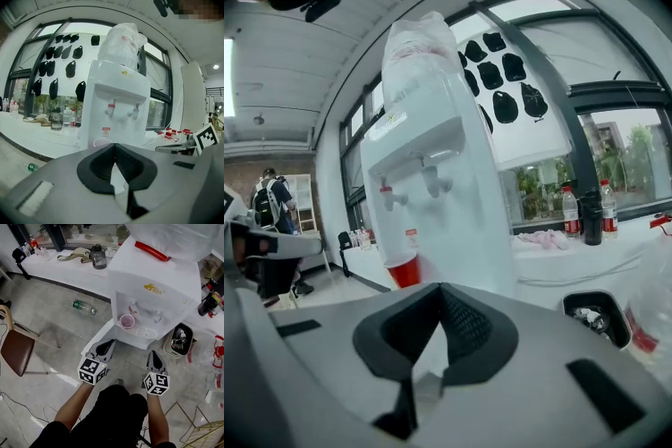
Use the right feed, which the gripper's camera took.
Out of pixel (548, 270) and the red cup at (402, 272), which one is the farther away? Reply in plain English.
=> Between pixel (548, 270) and the red cup at (402, 272), the greater distance from the camera belongs to pixel (548, 270).
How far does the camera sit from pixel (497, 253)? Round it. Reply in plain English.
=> From the viewpoint of this photo, pixel (497, 253) is 19 cm away.
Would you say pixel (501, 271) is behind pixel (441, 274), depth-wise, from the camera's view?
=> No
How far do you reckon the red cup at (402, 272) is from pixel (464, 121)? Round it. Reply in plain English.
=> The direct distance between the red cup at (402, 272) and pixel (464, 121) works out to 30 cm.
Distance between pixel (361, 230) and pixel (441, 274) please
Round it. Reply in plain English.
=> The segment joining pixel (361, 230) and pixel (441, 274) has a length of 140 cm.
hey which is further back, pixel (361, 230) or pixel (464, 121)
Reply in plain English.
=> Between pixel (464, 121) and pixel (361, 230), the one that lies farther from the camera is pixel (361, 230).
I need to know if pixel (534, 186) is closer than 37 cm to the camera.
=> No
